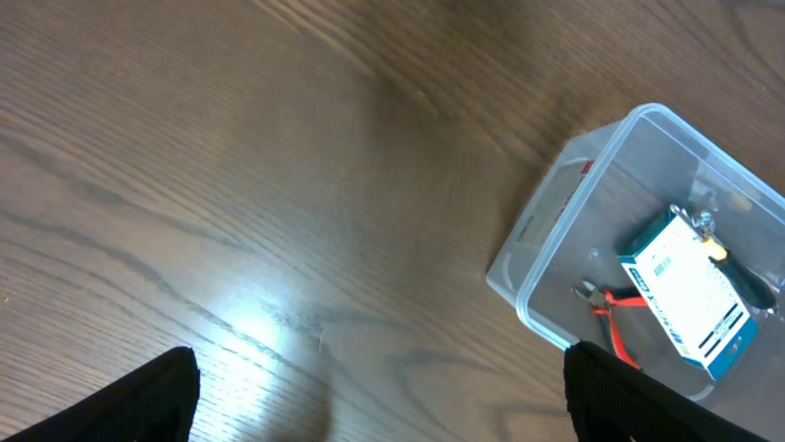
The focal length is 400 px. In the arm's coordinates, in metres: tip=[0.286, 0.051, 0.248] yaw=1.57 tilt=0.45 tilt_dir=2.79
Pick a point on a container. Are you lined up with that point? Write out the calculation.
Container: at (642, 165)
Where the gripper would land: (345, 248)
Offset right in the picture ≈ 0.277 m
Offset up in the picture ≈ 0.079 m
Picture right, in the arm's axes = (cos(yaw), sin(yaw)) = (cos(1.57), sin(1.57)) = (0.001, 1.000)
Picture up, in the arm's axes = (-sin(yaw), cos(yaw)) = (-1.000, 0.001)
Move = offset right × picture right + offset up × picture up = 0.277 × (0.001, 1.000) + 0.079 × (-1.000, 0.001) = (-0.079, 0.277) m
New position = tip + move = (0.286, 0.051) + (-0.079, 0.277) = (0.207, 0.328) m
Distance to move = √((-0.079)² + 0.277²) = 0.288 m
Lined up (within 0.02 m)? 0.288 ≥ 0.02, so no
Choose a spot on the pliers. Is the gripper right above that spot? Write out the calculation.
Pliers: at (601, 298)
Where the gripper would land: (345, 248)
Offset right in the picture ≈ 0.248 m
Offset up in the picture ≈ -0.051 m
Picture right, in the arm's axes = (cos(yaw), sin(yaw)) = (cos(1.57), sin(1.57)) = (0.001, 1.000)
Picture up, in the arm's axes = (-sin(yaw), cos(yaw)) = (-1.000, 0.001)
Move = offset right × picture right + offset up × picture up = 0.248 × (0.001, 1.000) + (-0.051) × (-1.000, 0.001) = (0.051, 0.248) m
New position = tip + move = (0.286, 0.051) + (0.051, 0.248) = (0.337, 0.299) m
Distance to move = √(0.051² + 0.248²) = 0.253 m
Lined up (within 0.02 m)? 0.253 ≥ 0.02, so no
